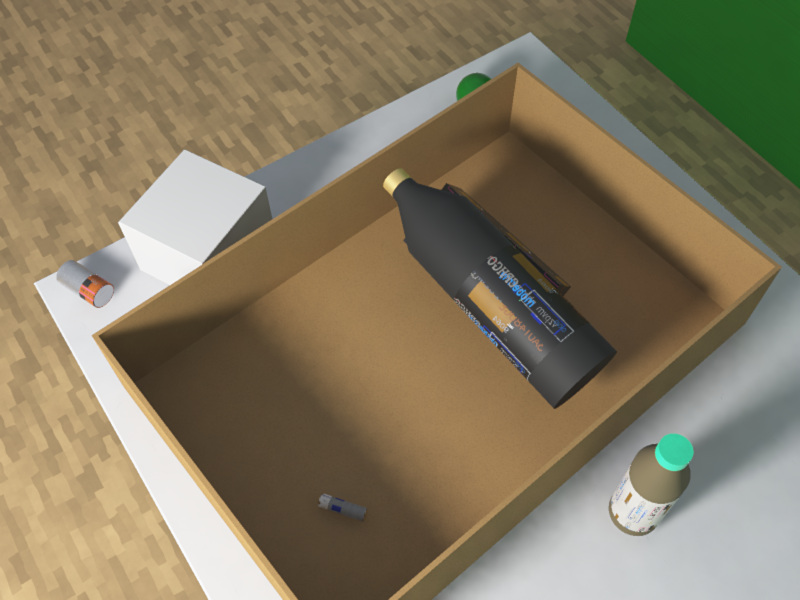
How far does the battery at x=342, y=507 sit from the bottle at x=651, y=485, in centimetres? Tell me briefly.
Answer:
30.9 cm or so.
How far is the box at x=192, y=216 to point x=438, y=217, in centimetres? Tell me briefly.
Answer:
Best guess: 28.3 cm.
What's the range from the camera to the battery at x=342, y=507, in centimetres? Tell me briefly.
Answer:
Roughly 90.5 cm from the viewpoint.
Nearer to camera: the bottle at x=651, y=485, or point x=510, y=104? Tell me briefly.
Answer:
The bottle at x=651, y=485 is closer.
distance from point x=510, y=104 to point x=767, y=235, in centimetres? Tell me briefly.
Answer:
Somewhere around 96.6 cm.
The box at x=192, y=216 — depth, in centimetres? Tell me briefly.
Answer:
The camera is 100.0 cm from the box at x=192, y=216.
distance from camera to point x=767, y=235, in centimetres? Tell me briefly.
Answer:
It's 186.3 cm away.
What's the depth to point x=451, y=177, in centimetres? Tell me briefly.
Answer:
115.0 cm, roughly.
